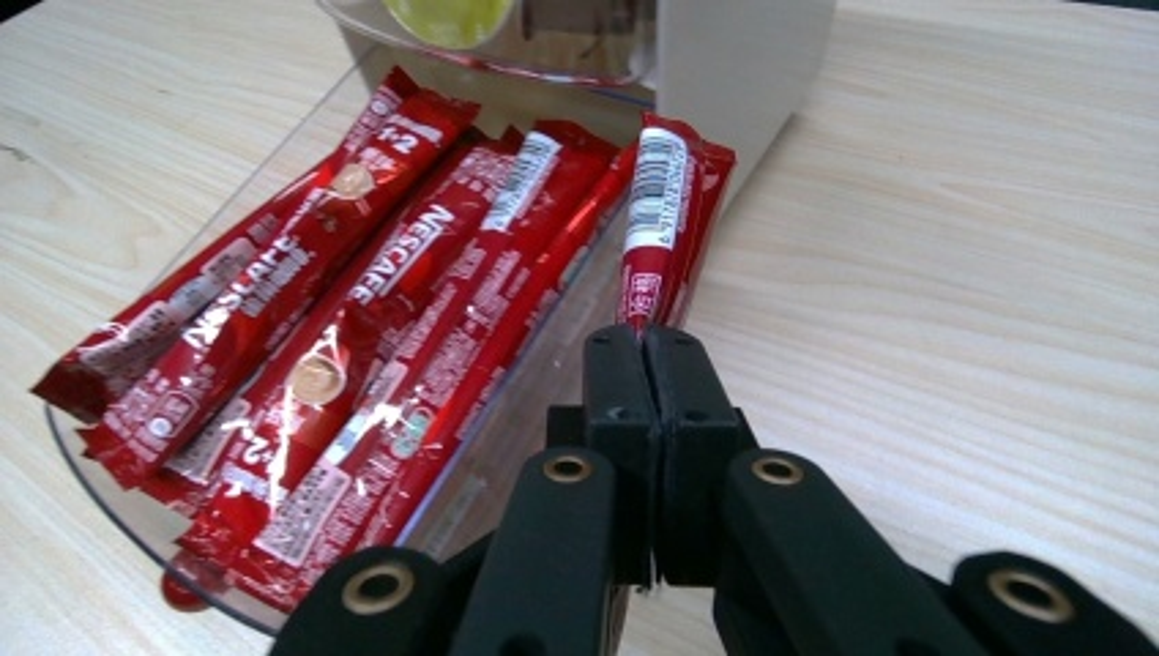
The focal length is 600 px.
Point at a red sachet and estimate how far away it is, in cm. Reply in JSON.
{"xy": [162, 411], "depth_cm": 15.4}
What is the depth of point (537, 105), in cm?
18.8
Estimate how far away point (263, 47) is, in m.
0.392
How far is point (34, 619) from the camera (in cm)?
19.3
